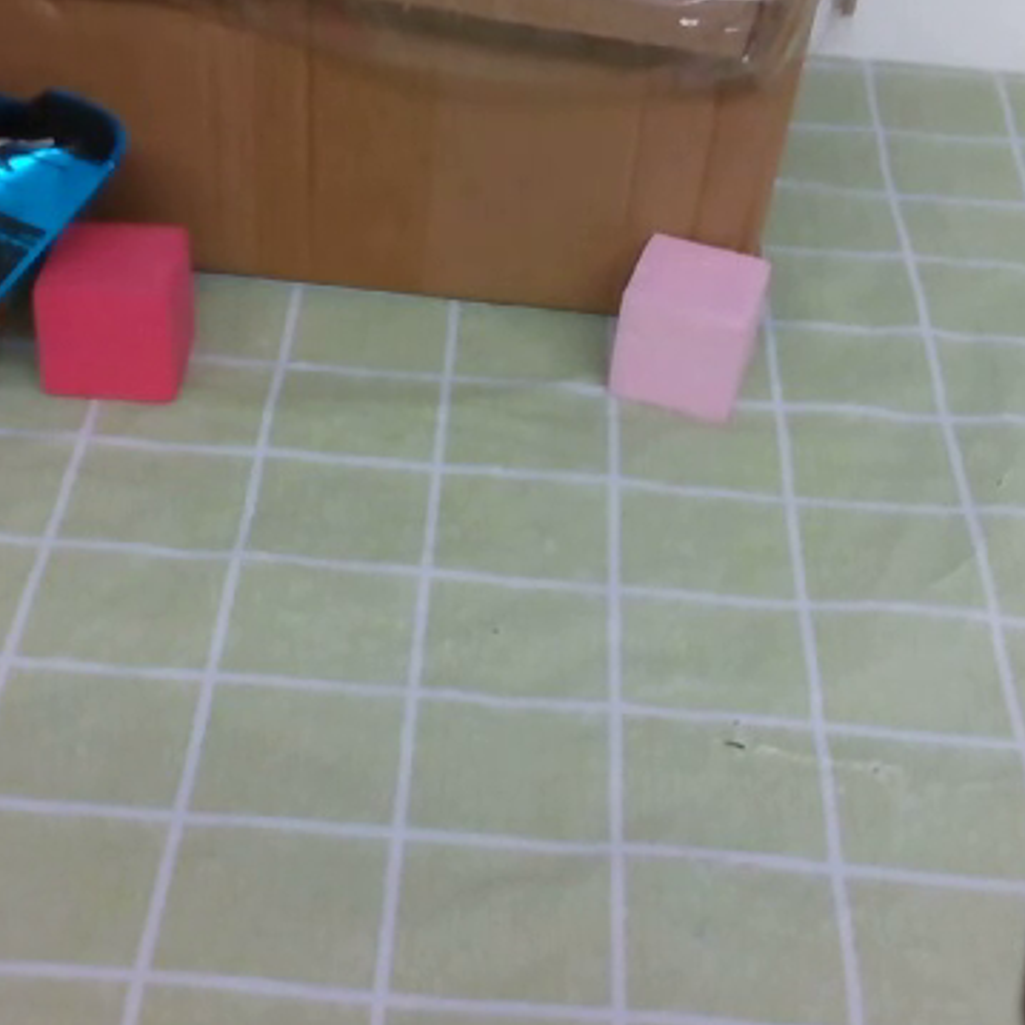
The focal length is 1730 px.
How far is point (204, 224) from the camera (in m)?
0.551
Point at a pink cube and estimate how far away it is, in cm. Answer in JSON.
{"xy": [686, 324], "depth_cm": 51.6}
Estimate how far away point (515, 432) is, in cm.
51.4
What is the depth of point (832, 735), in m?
0.437
